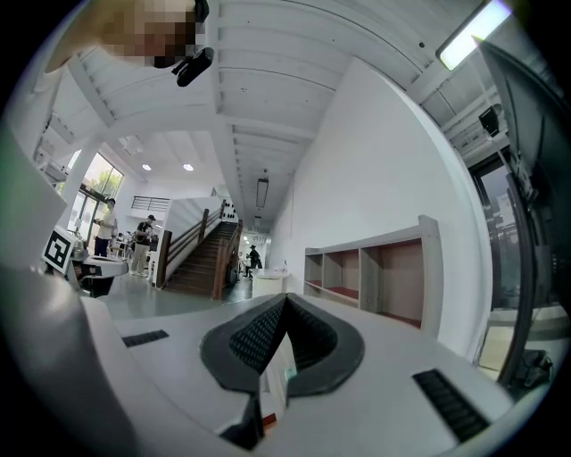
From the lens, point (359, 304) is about 17.1in away.
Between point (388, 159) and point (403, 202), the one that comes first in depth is point (403, 202).
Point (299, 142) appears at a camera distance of 72.9in.
